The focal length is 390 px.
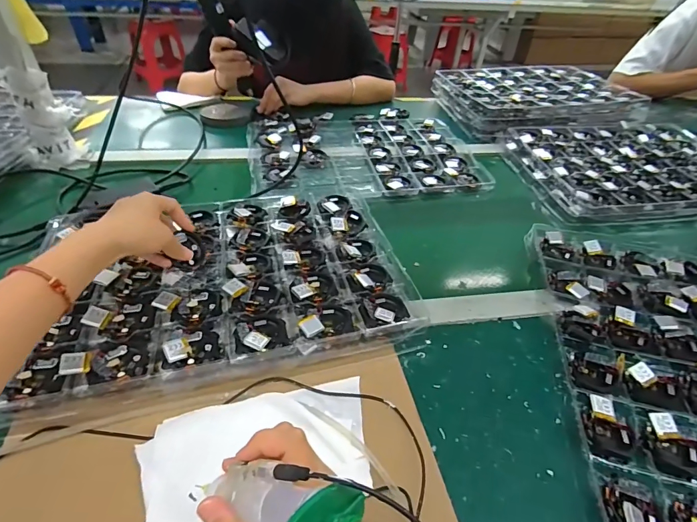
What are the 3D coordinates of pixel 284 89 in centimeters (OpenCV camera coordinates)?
(-14.9, -39.8, 90.1)

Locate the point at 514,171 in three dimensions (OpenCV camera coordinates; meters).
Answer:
(0.343, -0.185, 0.795)

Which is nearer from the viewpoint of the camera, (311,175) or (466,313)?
(466,313)

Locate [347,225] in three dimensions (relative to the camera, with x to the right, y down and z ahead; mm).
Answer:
(-2, -52, 568)

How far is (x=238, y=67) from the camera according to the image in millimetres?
859

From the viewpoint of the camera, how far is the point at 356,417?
0.376 m

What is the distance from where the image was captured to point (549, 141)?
82.6 cm

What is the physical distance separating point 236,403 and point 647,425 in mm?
399

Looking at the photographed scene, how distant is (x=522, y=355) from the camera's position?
1.467 ft

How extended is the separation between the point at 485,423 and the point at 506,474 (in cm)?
4.8

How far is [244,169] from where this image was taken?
0.746m

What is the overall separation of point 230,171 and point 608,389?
0.675 meters

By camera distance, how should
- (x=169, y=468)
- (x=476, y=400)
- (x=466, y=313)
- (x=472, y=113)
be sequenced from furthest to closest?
1. (x=472, y=113)
2. (x=466, y=313)
3. (x=476, y=400)
4. (x=169, y=468)

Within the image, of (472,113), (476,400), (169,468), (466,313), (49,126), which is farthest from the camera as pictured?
(472,113)

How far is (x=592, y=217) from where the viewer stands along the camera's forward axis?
651 millimetres

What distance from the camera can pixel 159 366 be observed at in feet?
1.247

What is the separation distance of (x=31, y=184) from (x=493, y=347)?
2.733 feet

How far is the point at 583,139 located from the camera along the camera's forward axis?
2.775 feet

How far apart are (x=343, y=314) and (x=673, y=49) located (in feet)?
4.474

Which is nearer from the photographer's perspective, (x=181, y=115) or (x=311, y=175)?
(x=311, y=175)

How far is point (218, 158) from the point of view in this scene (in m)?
0.786

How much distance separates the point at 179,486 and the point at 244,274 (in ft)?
0.760

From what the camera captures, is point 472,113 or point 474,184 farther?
point 472,113
